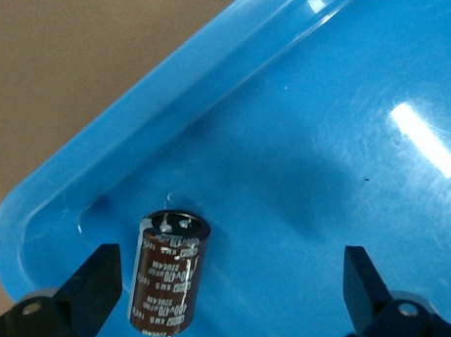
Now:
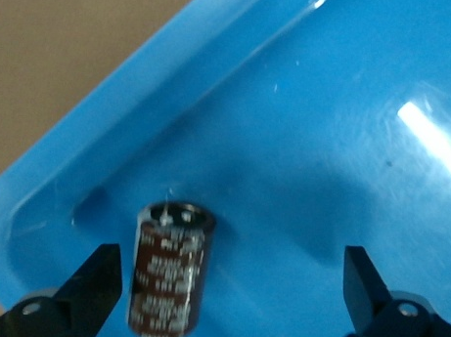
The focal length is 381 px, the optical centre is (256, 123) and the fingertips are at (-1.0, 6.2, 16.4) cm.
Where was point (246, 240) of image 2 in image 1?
[238, 244]
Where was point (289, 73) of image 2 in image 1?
[292, 84]
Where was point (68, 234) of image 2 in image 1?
[75, 238]
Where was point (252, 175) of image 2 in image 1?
[245, 185]
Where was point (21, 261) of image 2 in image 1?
[32, 263]
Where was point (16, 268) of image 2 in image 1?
[28, 269]
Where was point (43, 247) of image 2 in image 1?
[53, 250]
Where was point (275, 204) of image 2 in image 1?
[266, 212]
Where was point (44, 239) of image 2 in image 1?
[53, 243]
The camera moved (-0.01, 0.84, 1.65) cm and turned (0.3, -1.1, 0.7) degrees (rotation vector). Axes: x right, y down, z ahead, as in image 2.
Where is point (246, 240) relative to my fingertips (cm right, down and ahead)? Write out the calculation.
In image 1: (238, 244)
Lens distortion: small
With the camera's turn undone = (238, 244) rotated by (-0.3, 1.1, -0.7) degrees = (247, 246)
Parallax in y = 246 − 240 = 6 px, too small to triangulate
Depth by eye ≈ 16.3 cm
Right of the camera = (x − centre x) × depth / focal length = (246 − 256) × 16.3 / 381 = -0.4 cm
Down from the camera = (y − centre y) × depth / focal length = (240 − 123) × 16.3 / 381 = 5.0 cm
From the fingertips = (right, down, depth) − fingertips = (-0.4, 5.0, 16.3) − (-1.0, 6.2, 16.4) = (0.6, -1.2, -0.1) cm
If I closed now, would that point be between the fingertips? maybe
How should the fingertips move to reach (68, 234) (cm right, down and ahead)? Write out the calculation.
In image 1: (75, 238)
Lens distortion: small
With the camera's turn undone = (75, 238) rotated by (-0.3, 1.1, -0.7) degrees = (85, 241)
Parallax in x = 85 − 68 = 17 px
Pixels from centre = 85 − 256 = -171 px
Depth = (focal length × move right − pixels from centre × move ahead) / parallax = (381 × (-0.01) − (-171) × 1.65) / 17 = (-3.81 − (-282.15)) / 17 = 278.34 / 17 = 16.4 cm
Right of the camera ≈ -8.2 cm
Down from the camera ≈ 4.9 cm
From the fingertips = (right, down, depth) − fingertips = (-8.2, 4.9, 16.4) − (-1.0, 6.2, 16.4) = (-7.2, -1.3, 0.0) cm
If I closed now, would that point be between the fingertips? no
